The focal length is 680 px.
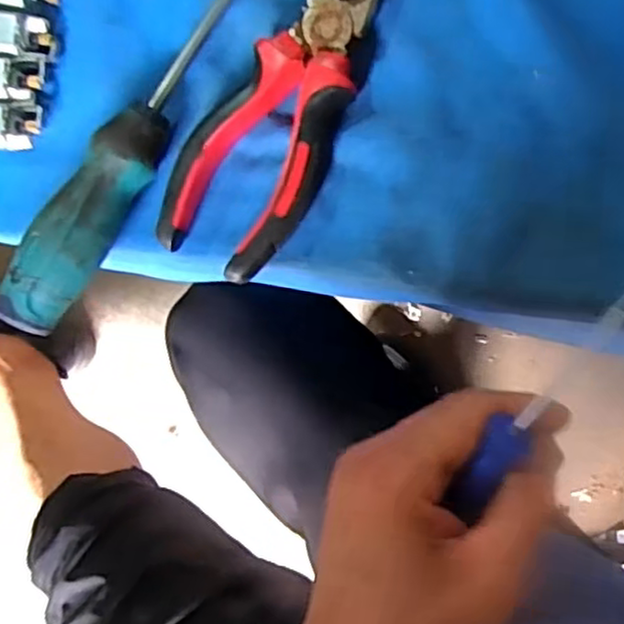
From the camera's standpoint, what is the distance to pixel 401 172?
30.7cm

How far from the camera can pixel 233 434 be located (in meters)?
0.491

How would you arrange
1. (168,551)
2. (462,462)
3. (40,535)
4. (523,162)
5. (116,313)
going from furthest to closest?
(116,313) > (40,535) > (168,551) > (523,162) > (462,462)

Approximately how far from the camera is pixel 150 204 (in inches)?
12.88

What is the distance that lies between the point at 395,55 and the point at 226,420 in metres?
0.278

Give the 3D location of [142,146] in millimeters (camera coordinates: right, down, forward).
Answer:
(-67, -70, 319)

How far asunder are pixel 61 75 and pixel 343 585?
0.257 metres

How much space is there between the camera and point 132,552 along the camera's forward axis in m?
0.606

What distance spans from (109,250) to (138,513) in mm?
379

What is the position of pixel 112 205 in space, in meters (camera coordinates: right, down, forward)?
(-0.079, -0.044, 0.318)

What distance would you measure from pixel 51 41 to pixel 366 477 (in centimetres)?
24.5

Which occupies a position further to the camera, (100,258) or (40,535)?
(40,535)

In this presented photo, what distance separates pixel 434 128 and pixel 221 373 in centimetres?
25.1

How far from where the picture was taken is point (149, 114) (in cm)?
32.0

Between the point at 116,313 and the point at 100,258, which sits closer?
the point at 100,258

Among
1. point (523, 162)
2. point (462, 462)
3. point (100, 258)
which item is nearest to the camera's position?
point (462, 462)

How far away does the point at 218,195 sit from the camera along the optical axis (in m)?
0.327

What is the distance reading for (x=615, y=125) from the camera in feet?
0.919

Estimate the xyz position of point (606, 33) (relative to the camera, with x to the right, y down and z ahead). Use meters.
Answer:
(0.131, -0.122, 0.286)

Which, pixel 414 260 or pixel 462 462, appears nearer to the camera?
pixel 462 462

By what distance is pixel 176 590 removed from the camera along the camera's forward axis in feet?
1.891

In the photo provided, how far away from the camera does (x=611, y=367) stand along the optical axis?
84.9cm

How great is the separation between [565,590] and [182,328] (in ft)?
1.075
